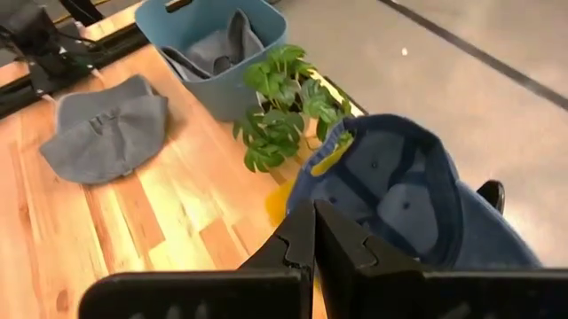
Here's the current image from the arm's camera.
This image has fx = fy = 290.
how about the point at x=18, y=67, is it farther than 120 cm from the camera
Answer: No
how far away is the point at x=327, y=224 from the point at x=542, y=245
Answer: 145.2 cm
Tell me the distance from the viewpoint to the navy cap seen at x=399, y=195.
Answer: 31.1 cm
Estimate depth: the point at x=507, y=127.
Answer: 138.3 cm
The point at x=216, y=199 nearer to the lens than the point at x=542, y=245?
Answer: Yes
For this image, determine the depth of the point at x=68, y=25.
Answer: 69.4 cm
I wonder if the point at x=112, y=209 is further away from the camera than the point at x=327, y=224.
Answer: Yes
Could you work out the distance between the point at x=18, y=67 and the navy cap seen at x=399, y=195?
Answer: 86.8 cm
